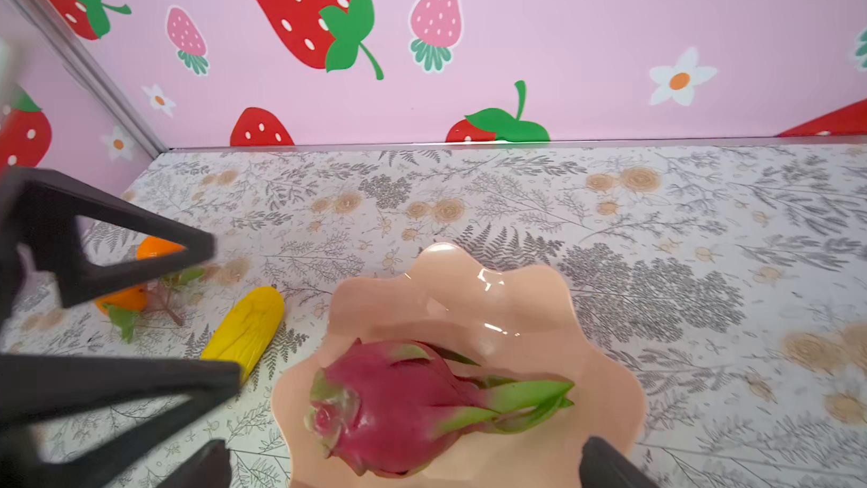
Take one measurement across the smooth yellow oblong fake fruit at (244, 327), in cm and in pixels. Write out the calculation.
Physical size ≈ 4.9 cm
Edge pixels: (226, 316), (269, 343)
Size in pixels = √((269 − 226)² + (343 − 316)²) = 51 px
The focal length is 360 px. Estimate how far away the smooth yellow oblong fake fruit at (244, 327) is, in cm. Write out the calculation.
Distance = focal length × physical size / size in pixels = 360 × 4.9 / 51 = 34.6 cm
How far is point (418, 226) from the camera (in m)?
0.44
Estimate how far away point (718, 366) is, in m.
0.28
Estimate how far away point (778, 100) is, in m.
0.39
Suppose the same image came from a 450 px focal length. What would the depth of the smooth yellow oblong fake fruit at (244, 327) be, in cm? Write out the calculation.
Distance = focal length × physical size / size in pixels = 450 × 4.9 / 51 = 43.2 cm
